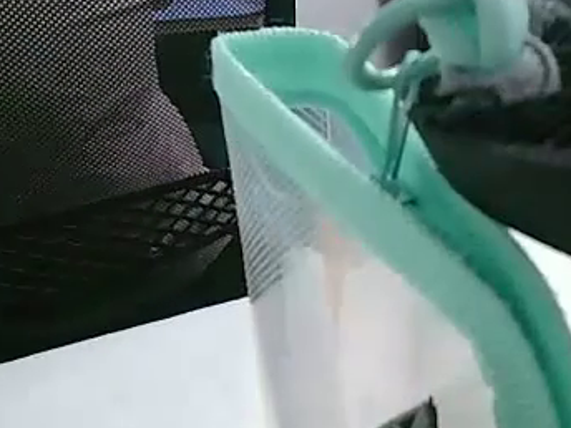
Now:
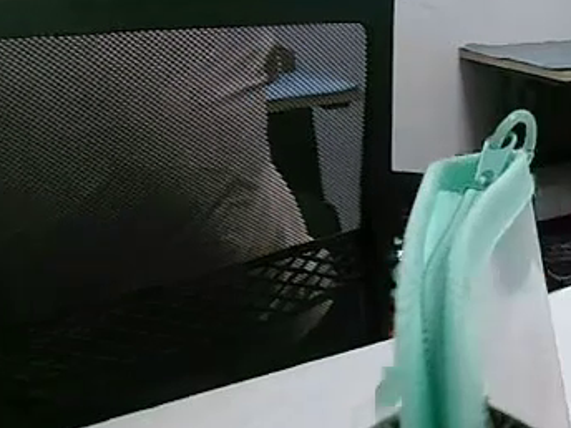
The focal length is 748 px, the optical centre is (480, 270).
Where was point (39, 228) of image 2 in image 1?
out of view
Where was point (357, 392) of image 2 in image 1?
[249, 343]
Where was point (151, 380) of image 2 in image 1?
[26, 325]
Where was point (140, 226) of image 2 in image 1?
[6, 156]
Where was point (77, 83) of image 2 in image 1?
out of view
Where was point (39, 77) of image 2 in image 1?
out of view
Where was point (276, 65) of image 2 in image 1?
out of view
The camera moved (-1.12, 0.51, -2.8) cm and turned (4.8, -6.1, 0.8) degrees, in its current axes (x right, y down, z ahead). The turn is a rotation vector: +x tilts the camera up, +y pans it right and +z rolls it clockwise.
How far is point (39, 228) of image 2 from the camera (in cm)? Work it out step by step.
Match in image 1: out of view, so can't triangulate
Depth ≈ 64.5 cm
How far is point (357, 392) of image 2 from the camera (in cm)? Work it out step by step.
Match in image 1: (249, 343)
Lens distortion: small
Corrected for the turn = (249, 343) rotated by (-4.8, 6.1, -0.8) degrees = (333, 407)
Parallax in x = 333 − 357 = -24 px
Pixels from centre = 333 − 480 = -147 px
Depth = (focal length × move right − pixels from centre × move ahead) ÷ parallax = (748 × (-1.12) − (-147) × (-2.8)) ÷ (-24) = (-837.76 − 411.6) ÷ (-24) = -1249.36 ÷ (-24) = 52.1 cm
